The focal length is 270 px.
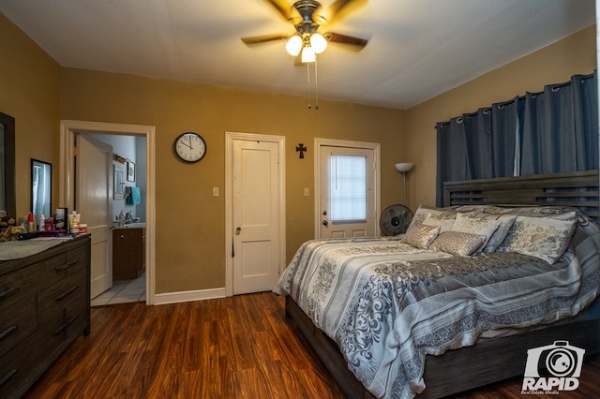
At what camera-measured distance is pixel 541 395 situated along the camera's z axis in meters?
1.58

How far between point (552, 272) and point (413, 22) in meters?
2.01

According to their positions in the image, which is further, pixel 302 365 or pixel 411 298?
pixel 302 365

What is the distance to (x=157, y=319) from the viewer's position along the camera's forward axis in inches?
103

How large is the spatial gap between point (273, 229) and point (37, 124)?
8.14 ft

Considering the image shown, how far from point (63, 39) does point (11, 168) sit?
3.88 feet

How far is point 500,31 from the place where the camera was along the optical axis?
221 centimetres

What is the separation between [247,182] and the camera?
3.36 meters

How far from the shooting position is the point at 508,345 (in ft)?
5.24

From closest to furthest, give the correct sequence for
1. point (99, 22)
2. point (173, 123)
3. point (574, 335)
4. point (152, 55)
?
point (574, 335) < point (99, 22) < point (152, 55) < point (173, 123)

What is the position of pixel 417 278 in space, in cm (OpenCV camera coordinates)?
(64, 43, 147)

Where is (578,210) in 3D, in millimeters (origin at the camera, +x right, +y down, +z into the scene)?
(2129, 82, 2059)

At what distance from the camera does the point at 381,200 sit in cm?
396

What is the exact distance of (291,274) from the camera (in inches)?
96.9

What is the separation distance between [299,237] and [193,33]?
2.47 meters

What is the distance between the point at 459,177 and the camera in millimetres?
3137

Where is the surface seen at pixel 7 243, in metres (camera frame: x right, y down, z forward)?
(-1.88, 0.28, 1.74)

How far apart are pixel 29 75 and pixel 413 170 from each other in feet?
14.3

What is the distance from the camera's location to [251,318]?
264 cm

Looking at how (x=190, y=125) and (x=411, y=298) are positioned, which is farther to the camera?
(x=190, y=125)

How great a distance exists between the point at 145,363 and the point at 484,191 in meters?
3.39

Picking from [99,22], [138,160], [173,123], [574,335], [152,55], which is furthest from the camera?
[138,160]

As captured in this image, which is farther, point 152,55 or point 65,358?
point 152,55
